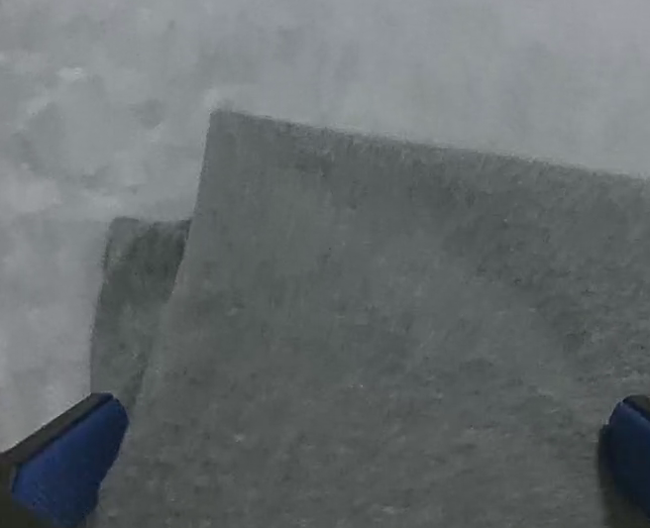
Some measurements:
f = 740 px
what depth is point (599, 441) at
Answer in cm. Round it.

14 centimeters.

At what distance from the camera does point (649, 138) appear in cm? Round it.

26 centimeters.

Please identify which of point (321, 477) and point (41, 72) is nearest the camera.

Point (321, 477).

Given 20 centimeters, is point (611, 287) nearer the camera than that? Yes or no?

Yes.

I need the actual distance from point (599, 441) to point (366, 17), not the on-screen one. Answer in cm. Round it.

22 centimeters.

How far from the camera would you say point (366, 17) is in cm? Round it.

31 centimeters.

Tell me how far into the scene point (475, 81) sits, measured from the camera. Answer in cm. Round it.

28 centimeters.

